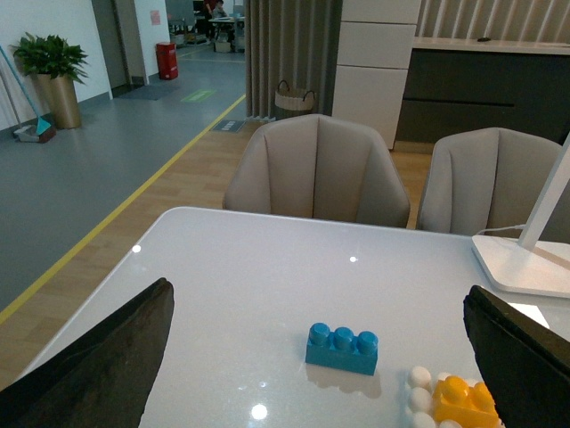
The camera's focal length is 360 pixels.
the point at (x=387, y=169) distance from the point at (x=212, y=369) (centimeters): 61
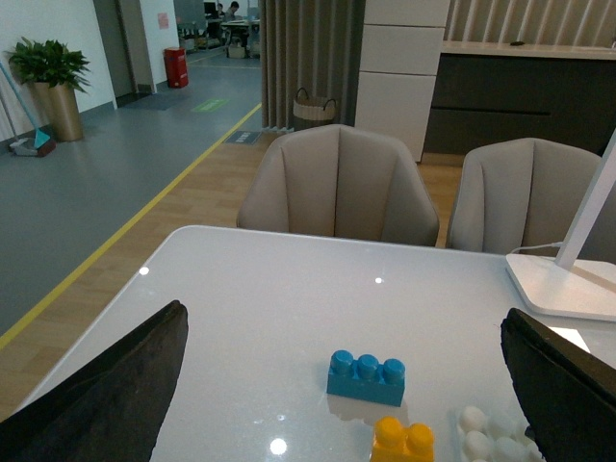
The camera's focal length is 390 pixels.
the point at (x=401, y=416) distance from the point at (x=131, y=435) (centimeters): 46
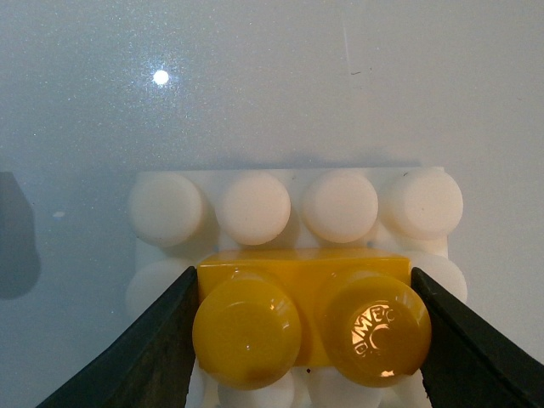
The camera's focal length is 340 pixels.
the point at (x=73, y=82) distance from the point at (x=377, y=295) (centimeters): 14
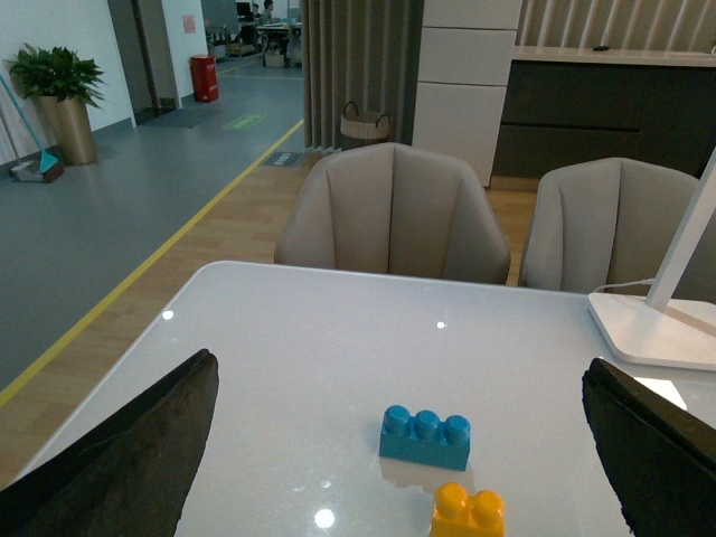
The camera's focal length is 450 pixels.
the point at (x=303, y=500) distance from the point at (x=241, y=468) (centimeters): 8
